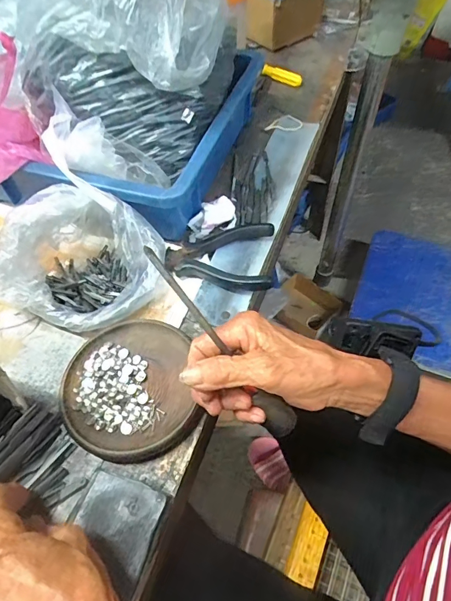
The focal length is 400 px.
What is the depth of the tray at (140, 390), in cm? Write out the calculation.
Edge pixels: (60, 409), (202, 410)
Actual size across the line of sight ~ 11.5 cm
Size in pixels = sqrt((202 - 60)**2 + (410 - 409)**2) = 142 px
Depth = focal length * actual size / size in pixels = 400 * 11.5 / 142 = 32.4 cm
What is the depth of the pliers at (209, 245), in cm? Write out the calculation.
Edge pixels: (166, 267), (273, 226)
Actual size across the line of sight ~ 11.2 cm
Size in pixels = sqrt((273 - 166)**2 + (267 - 226)**2) = 115 px
Depth = focal length * actual size / size in pixels = 400 * 11.2 / 115 = 39.0 cm
